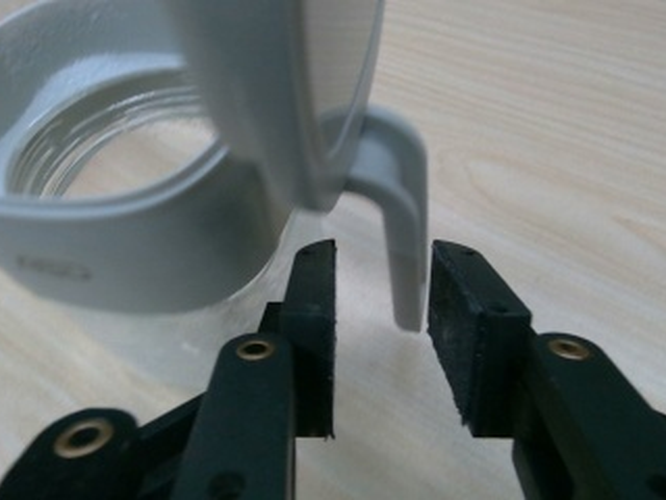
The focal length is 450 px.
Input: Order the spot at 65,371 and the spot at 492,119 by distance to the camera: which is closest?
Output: Pretty sure it's the spot at 65,371.
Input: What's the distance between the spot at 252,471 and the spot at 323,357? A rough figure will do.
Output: Somewhere around 3 cm.
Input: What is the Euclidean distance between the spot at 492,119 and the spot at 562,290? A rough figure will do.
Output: approx 10 cm
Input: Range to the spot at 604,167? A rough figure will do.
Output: It's 21 cm away.
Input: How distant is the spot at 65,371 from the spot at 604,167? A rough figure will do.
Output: Roughly 25 cm.
